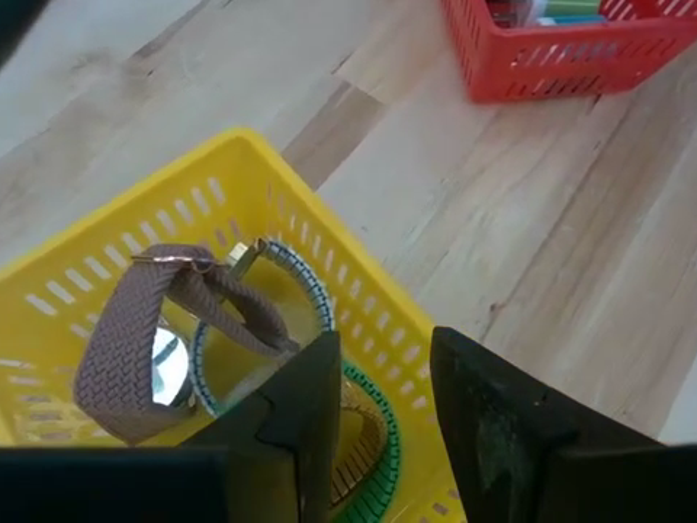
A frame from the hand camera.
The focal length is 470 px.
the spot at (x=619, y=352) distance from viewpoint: 0.195 m
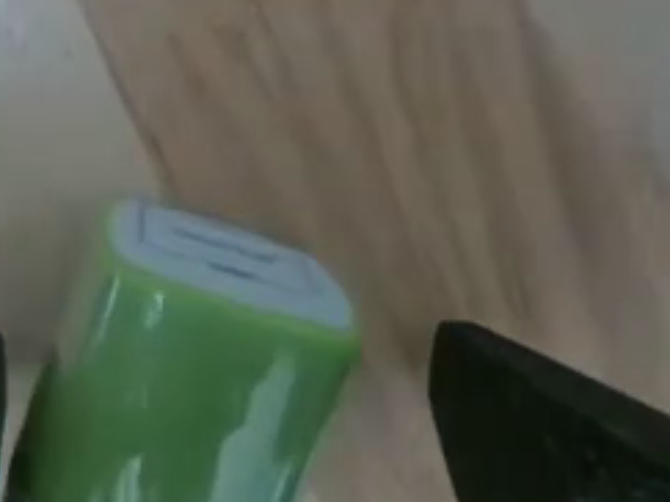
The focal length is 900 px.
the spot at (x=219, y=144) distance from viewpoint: 0.104 m
